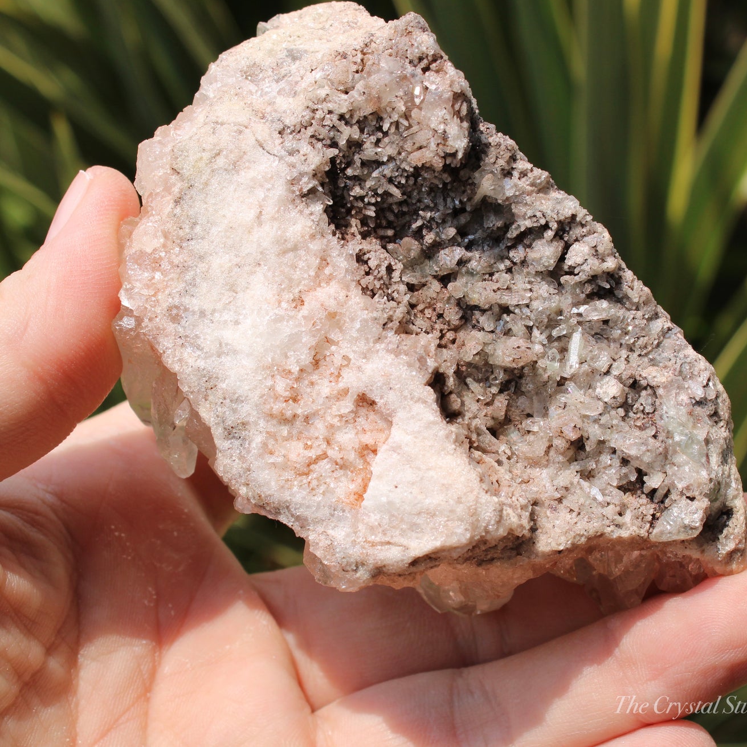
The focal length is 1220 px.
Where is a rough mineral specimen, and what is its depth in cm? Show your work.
Location: (412, 334)
Opposite edges: (175, 121), (688, 586)
Size in the image = sqrt((688 - 175)^2 + (586 - 121)^2) = 692 px
Real size: about 10.2 cm
Distance = focal length * real size / size in the image = 1220 * 10.2 / 692 = 18.0 cm
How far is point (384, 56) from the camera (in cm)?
17.8
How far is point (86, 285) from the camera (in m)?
0.188
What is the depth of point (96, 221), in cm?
19.1
